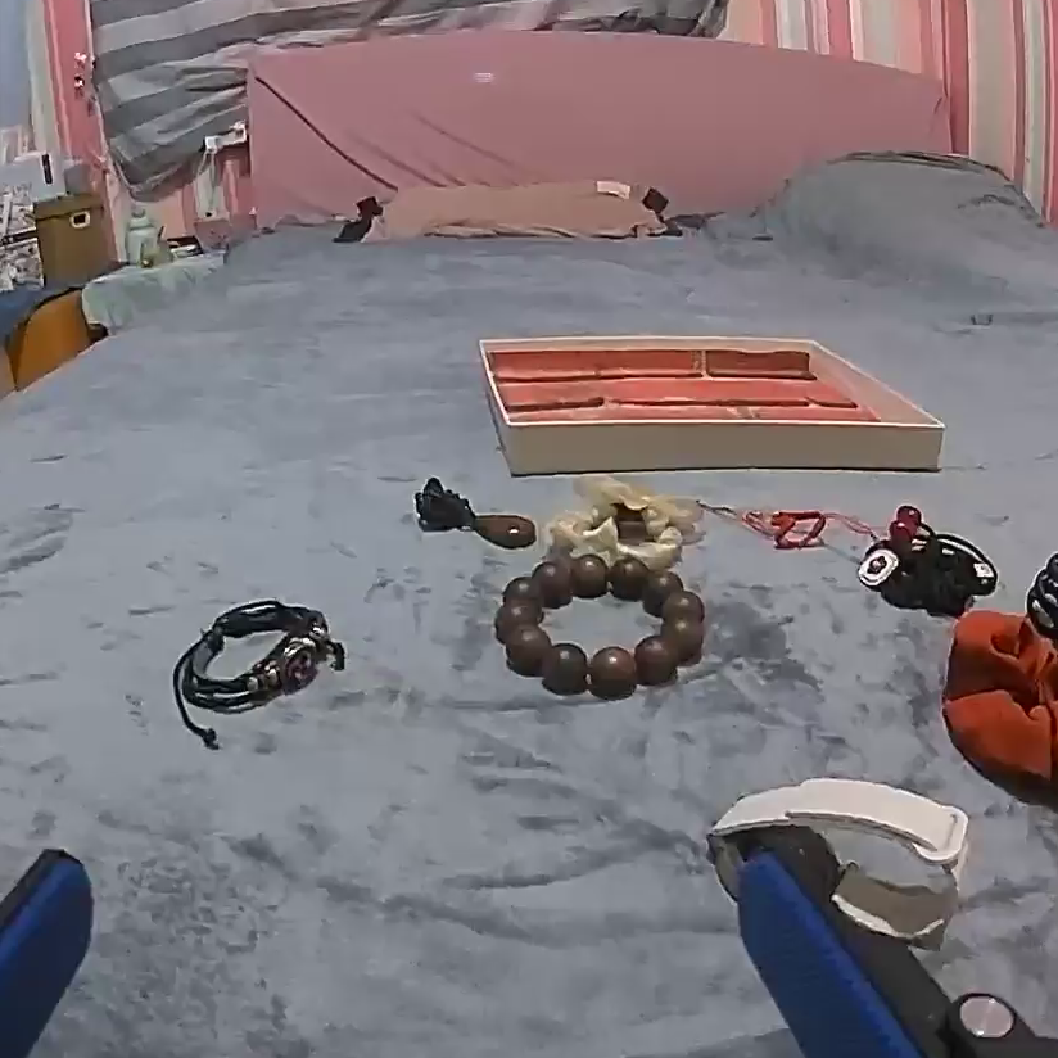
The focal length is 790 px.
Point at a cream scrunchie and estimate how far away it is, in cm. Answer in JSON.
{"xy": [618, 534], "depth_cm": 38.2}
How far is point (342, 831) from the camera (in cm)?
26.0
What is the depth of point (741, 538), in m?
0.406
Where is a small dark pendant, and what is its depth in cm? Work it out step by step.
Pixel: (474, 518)
Edges: (413, 496), (528, 548)
Span in the image = √((528 − 413)² + (548 − 496)²) = 126 px
Real span ≈ 7.0 cm
Depth = focal length × real span / span in the image = 790 × 7.0 / 126 = 43.9 cm
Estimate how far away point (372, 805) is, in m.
0.271
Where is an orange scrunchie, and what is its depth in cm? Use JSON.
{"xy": [1035, 710], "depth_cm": 23.5}
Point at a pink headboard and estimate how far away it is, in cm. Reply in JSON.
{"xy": [602, 123], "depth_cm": 173.4}
